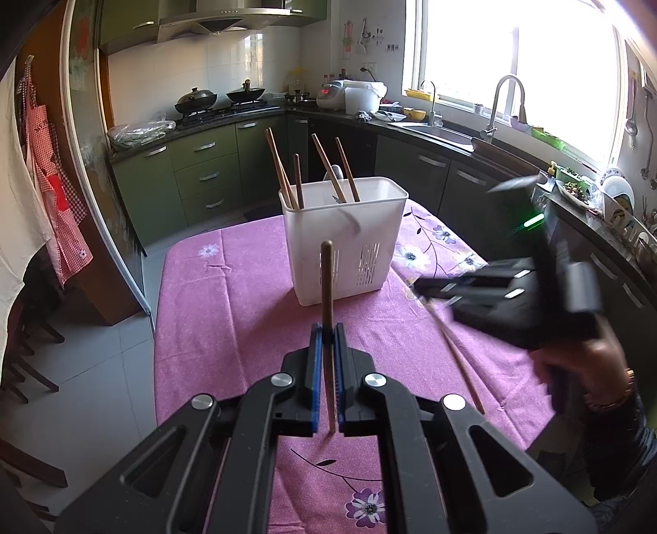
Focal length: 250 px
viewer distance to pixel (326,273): 11.4 cm
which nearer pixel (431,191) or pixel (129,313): Pixel (431,191)
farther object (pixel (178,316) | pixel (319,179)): Pixel (319,179)
